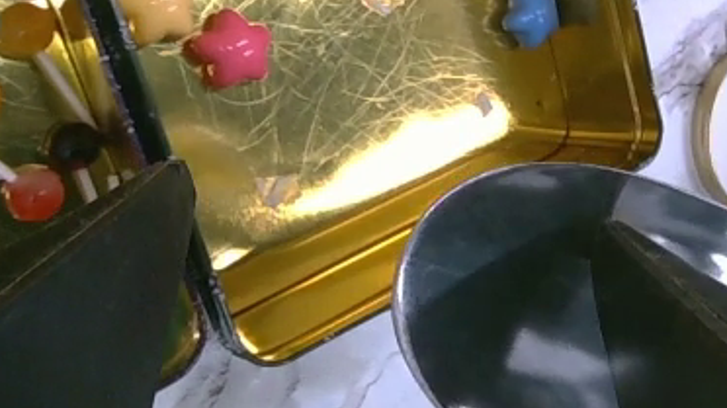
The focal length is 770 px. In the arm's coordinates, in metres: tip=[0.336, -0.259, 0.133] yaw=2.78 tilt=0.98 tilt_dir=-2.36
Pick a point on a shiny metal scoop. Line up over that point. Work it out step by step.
Shiny metal scoop: at (497, 323)
Spot straight below the gripper: (384, 238)
Error right in the image ~ 0.014 m
Error up in the image ~ -0.015 m
Image right, in the arm's axes = (cos(yaw), sin(yaw)) = (cos(2.78), sin(2.78)) = (-0.935, 0.354)
Image up, in the arm's axes = (-sin(yaw), cos(yaw)) = (-0.354, -0.935)
Move = error right * image right + error up * image up = 0.014 * (-0.935, 0.354) + (-0.015) * (-0.354, -0.935) = (-0.008, 0.019) m
Goal = tip + move = (0.336, -0.259) + (-0.008, 0.019) = (0.328, -0.240) m
Distance to move = sqrt((-0.008)**2 + 0.019**2) = 0.021 m
Already lined up (within 0.02 m)? 0.021 >= 0.02, so no
